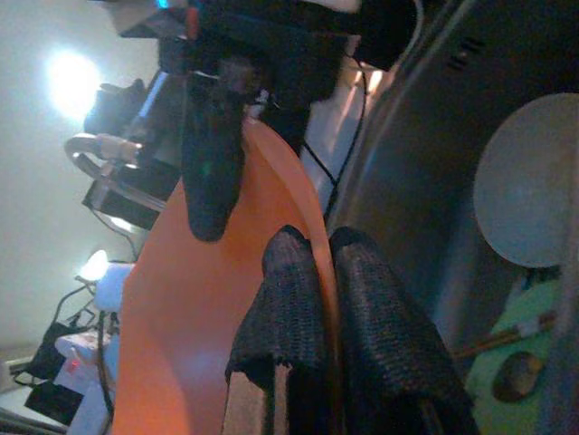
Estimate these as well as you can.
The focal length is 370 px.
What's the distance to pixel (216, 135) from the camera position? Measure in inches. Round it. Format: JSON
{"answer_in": 6}

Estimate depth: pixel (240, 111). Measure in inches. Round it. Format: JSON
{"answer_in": 5}

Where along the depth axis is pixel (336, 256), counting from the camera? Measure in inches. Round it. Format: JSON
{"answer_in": 3}

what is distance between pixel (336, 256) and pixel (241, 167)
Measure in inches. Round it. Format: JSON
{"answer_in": 3}

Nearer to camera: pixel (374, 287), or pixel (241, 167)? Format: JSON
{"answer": "pixel (374, 287)"}

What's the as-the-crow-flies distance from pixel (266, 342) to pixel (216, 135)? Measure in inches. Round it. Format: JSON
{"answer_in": 4}

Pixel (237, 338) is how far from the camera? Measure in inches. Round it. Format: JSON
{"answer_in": 3}

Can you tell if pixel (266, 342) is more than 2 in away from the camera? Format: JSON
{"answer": true}

